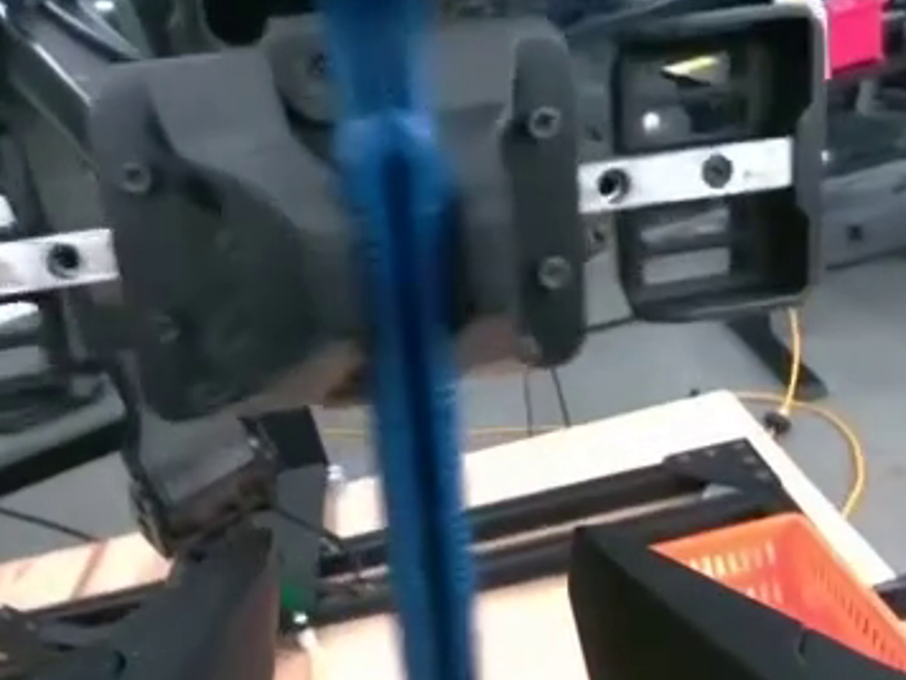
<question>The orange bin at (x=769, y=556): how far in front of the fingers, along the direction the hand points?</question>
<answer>about 12.2 inches</answer>
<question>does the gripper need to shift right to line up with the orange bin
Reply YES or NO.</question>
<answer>YES</answer>
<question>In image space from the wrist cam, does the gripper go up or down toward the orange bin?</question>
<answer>down</answer>
